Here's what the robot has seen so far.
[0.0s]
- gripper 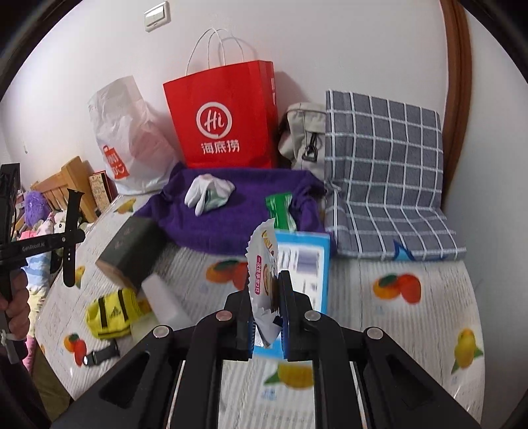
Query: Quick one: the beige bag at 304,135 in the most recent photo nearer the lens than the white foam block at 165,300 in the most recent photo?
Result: no
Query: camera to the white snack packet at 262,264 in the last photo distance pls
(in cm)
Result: 9.3 centimetres
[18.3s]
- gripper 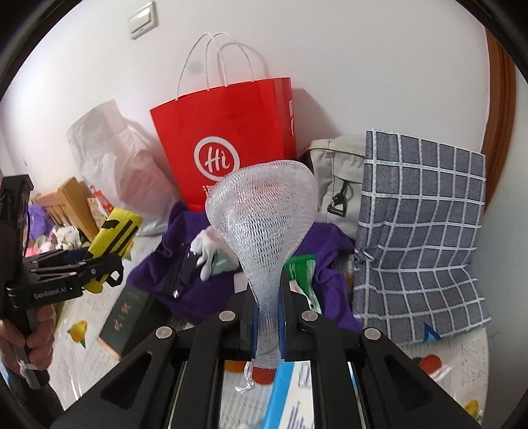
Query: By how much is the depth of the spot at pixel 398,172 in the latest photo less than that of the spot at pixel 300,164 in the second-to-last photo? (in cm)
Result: 19.7 centimetres
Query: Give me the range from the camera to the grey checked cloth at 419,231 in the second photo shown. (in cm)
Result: 24.6 centimetres
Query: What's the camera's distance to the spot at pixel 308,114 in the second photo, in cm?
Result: 34.9 centimetres
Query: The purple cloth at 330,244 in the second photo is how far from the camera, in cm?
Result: 31.4 centimetres
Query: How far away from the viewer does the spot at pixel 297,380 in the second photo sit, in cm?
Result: 16.1 centimetres
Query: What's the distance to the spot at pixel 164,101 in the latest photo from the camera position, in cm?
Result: 36.9 centimetres
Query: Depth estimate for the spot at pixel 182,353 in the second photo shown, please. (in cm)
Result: 6.1 centimetres
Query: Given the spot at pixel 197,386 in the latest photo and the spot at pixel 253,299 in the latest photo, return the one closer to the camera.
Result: the spot at pixel 197,386 in the latest photo
